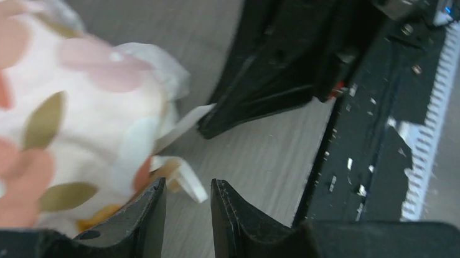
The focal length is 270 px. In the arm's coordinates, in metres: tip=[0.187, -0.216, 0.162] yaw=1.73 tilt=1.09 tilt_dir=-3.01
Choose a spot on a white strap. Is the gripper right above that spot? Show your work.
White strap: at (187, 179)
Spot straight below the gripper: (185, 197)
Offset right in the image ≈ 0.000 m
Offset up in the image ≈ 0.015 m
Image right, in the arm's axes = (cos(yaw), sin(yaw)) = (cos(1.73), sin(1.73)) = (-0.159, 0.987)
Image up, in the arm's axes = (-sin(yaw), cos(yaw)) = (-0.987, -0.159)
Move = offset right · image right + offset up · image up = 0.000 · (-0.159, 0.987) + 0.015 · (-0.987, -0.159) = (-0.015, -0.002) m
Goal = tip + move = (0.187, -0.216) + (-0.015, -0.002) = (0.172, -0.218) m
Length of the move = √((-0.015)² + (-0.002)²) = 0.015 m
Lined up (within 0.02 m)? 0.015 < 0.02, so yes
